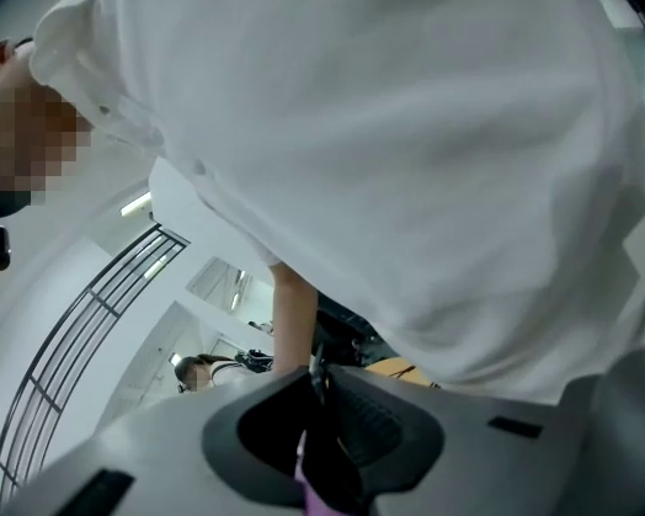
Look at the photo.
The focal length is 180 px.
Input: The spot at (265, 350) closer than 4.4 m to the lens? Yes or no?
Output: yes
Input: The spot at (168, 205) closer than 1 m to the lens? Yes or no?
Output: no
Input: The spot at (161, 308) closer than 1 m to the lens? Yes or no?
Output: no
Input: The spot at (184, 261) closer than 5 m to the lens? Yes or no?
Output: yes
